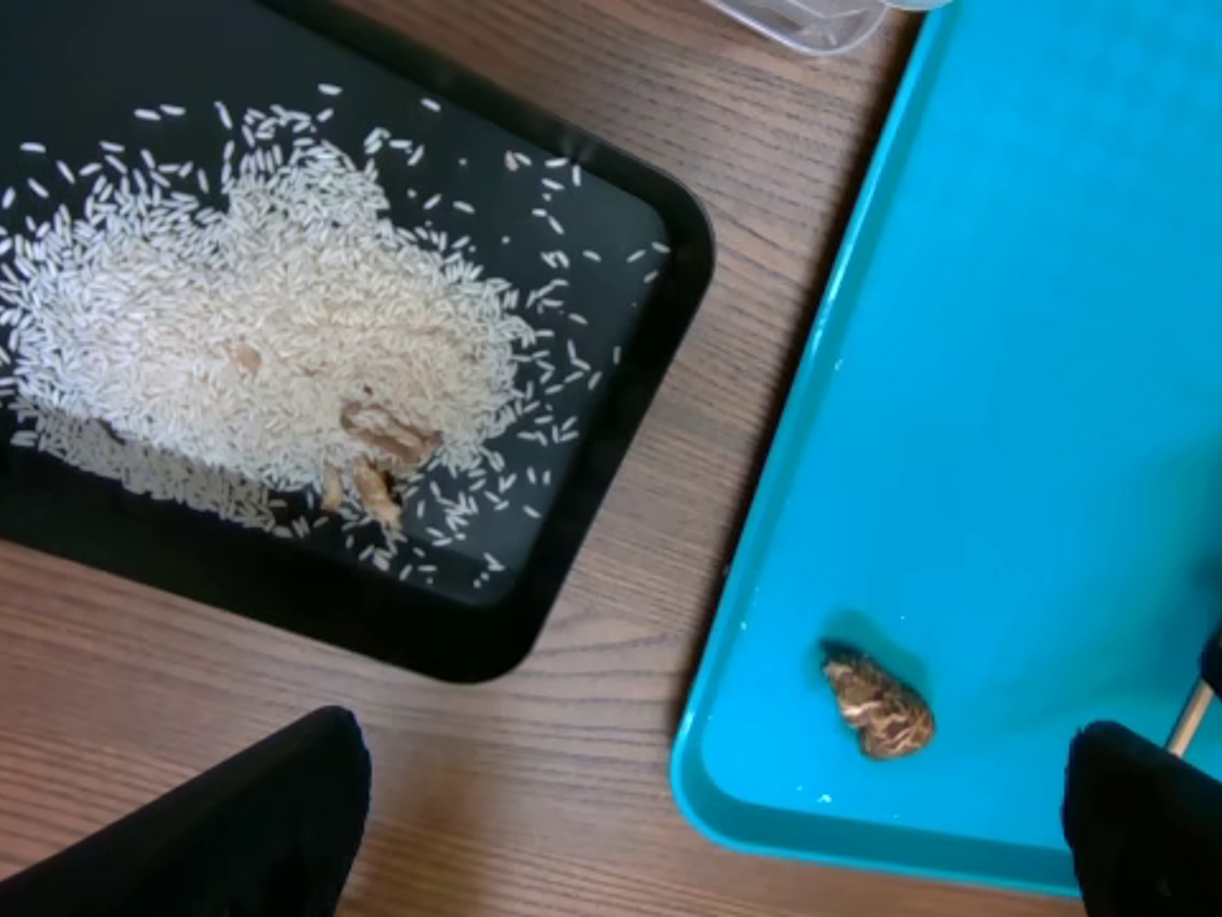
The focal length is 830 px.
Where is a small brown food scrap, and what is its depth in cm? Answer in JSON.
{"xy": [884, 711], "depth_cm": 33.0}
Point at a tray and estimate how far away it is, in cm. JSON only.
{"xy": [1190, 230], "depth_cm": 31.5}
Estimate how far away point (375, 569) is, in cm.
30.6
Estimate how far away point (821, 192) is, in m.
0.291
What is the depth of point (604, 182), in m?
0.276
